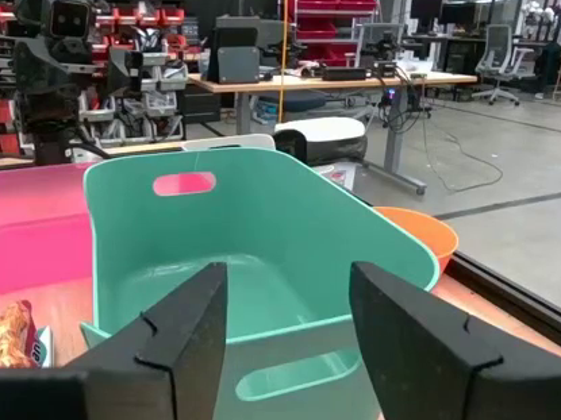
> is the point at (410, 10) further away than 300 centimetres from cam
Yes.
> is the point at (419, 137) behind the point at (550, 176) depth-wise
Yes.
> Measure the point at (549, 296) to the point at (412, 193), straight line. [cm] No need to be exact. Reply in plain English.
120 centimetres
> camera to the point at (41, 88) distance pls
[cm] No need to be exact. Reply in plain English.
Estimated at 45 centimetres.
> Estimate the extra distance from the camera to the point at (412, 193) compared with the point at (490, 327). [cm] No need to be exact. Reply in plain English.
My estimate is 300 centimetres.
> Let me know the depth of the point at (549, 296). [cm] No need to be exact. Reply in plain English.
Estimated at 201 centimetres.
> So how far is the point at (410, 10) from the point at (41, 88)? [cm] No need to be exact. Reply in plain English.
568 centimetres
